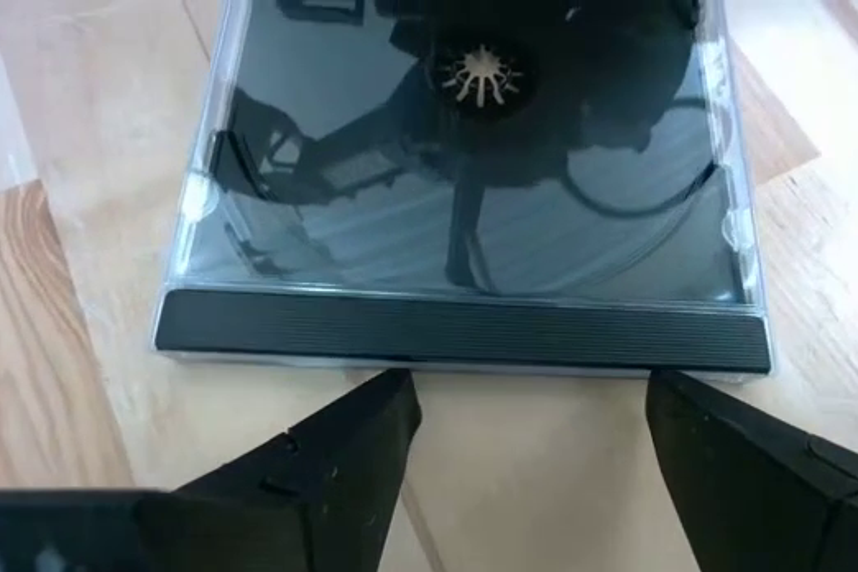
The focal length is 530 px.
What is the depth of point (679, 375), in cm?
10.1
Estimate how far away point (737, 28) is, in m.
0.144
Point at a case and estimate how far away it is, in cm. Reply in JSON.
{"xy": [467, 196], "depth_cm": 11.8}
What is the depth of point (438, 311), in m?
0.110
